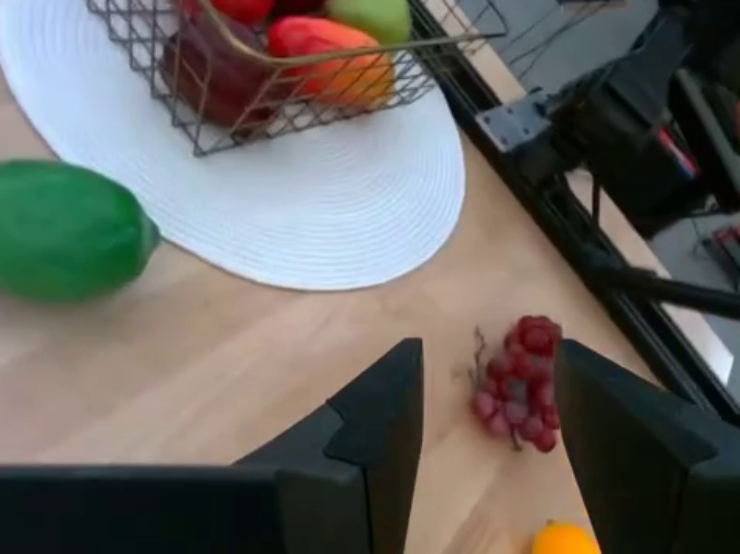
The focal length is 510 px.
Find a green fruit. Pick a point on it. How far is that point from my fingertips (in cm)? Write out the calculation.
Where the fingertips would meet: pixel (485, 367), depth ≈ 11.0 cm
Green fruit: pixel (49, 235), depth ≈ 22.2 cm
Ahead = object depth - fingertip depth = 22.2 - 11.0 = 11.2 cm
Right of the fingertips ≈ -18.4 cm
Down from the fingertips ≈ -3.8 cm
Straight-line distance = √(ahead² + right² + down²) = √(11.2² + (-18.4)² + (-3.8)²) = 21.9 cm
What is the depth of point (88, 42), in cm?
33.8
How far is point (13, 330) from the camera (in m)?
0.245
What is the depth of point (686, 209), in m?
1.599
